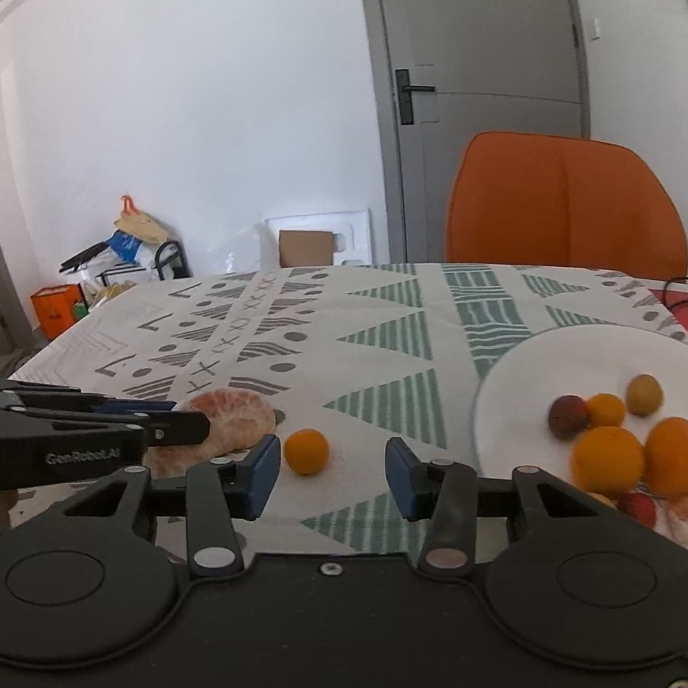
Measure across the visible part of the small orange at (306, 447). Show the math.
True span ≈ 2.5 cm
Edges: (306, 428), (306, 474)
Span in pixels = 474 − 428 = 46 px
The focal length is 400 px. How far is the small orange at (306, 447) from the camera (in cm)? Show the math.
Distance = focal length × true span ÷ span in pixels = 400 × 2.5 ÷ 46 = 21.7 cm
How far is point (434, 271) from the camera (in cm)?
42.7
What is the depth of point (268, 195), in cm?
162.6
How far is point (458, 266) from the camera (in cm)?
43.4
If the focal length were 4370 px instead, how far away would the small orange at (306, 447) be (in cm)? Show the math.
Distance = focal length × true span ÷ span in pixels = 4370 × 2.5 ÷ 46 = 237.5 cm
